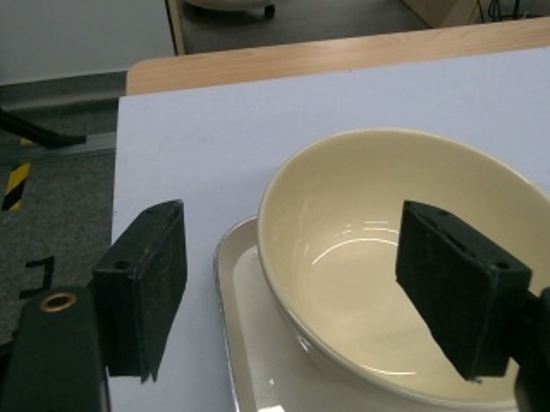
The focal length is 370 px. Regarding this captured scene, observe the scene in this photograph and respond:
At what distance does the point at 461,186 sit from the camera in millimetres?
179

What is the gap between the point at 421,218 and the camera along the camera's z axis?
3.67 inches

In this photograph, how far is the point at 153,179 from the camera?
9.54 inches

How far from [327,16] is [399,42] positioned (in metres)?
1.47

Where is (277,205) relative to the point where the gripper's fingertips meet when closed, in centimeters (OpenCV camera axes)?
(-0.3, -0.7, 4.5)

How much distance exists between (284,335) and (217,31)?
5.388 ft

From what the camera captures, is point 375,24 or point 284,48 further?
point 375,24

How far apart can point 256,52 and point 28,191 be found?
37.06 inches

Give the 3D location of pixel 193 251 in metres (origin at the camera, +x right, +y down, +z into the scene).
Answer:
(-0.047, 0.026, 0.209)

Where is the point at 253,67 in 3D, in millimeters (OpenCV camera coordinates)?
(-22, -138, 369)

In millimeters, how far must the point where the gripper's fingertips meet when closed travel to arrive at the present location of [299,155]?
60

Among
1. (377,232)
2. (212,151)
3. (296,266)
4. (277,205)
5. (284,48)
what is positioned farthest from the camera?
(284,48)

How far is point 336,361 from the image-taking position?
0.11 metres

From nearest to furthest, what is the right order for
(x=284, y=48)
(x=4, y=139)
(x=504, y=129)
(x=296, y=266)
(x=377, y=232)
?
(x=296, y=266)
(x=377, y=232)
(x=504, y=129)
(x=284, y=48)
(x=4, y=139)

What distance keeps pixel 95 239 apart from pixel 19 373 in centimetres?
98.4

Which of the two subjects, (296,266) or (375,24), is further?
(375,24)

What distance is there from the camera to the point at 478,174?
6.80 inches

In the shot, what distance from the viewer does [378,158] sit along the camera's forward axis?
18.4cm

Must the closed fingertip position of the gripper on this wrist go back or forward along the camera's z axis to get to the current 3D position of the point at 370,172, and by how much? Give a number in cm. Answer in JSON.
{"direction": "forward", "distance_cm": 7.4}

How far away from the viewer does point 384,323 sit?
0.608ft

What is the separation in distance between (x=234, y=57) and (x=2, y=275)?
0.84m

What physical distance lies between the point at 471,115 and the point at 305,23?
1.55 m

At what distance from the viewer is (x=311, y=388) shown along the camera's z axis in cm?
16.5

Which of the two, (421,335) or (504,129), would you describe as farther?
(504,129)

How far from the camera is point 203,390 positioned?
0.536ft

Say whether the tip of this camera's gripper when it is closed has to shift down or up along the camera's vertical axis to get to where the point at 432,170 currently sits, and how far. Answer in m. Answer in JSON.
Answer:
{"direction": "up", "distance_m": 0.023}

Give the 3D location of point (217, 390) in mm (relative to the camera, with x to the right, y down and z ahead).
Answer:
(-26, 82, 164)
